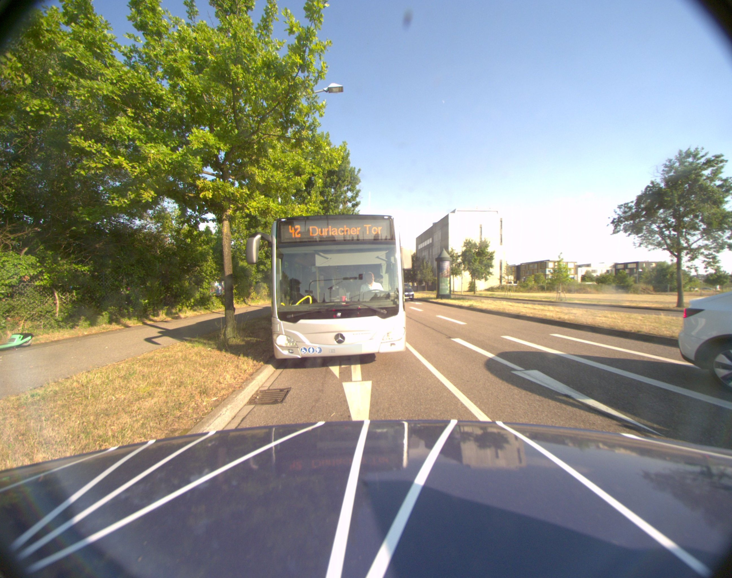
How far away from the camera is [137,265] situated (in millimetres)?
10262

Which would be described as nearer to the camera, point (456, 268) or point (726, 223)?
point (726, 223)

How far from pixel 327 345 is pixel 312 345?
270 mm

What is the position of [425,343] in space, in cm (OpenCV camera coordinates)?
(170, 153, 759)

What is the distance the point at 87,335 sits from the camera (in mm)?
7744

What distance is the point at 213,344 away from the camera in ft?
23.5

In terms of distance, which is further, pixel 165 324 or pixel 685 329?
pixel 165 324

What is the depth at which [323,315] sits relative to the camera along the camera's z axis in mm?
4567

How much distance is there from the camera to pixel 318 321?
4536 millimetres

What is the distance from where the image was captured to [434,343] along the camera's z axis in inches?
292

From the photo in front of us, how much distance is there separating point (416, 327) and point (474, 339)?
2.85 m

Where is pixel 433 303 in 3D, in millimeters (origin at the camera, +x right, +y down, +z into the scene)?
(5956, 1025, 23252)

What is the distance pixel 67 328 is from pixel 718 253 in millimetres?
34820

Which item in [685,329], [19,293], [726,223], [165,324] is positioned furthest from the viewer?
[726,223]

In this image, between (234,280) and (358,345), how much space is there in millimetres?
16718

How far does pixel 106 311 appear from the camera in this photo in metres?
8.52

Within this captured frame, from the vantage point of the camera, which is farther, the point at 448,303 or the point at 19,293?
the point at 448,303

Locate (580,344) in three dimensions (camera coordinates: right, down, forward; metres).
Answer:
(5.76, 1.42, 6.95)

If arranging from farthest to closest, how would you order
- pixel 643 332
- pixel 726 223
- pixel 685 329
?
1. pixel 726 223
2. pixel 643 332
3. pixel 685 329

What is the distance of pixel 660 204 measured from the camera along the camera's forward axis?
17.0 m

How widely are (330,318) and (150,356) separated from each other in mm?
4749

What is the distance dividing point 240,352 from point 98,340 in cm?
492

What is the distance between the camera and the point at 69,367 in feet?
16.5
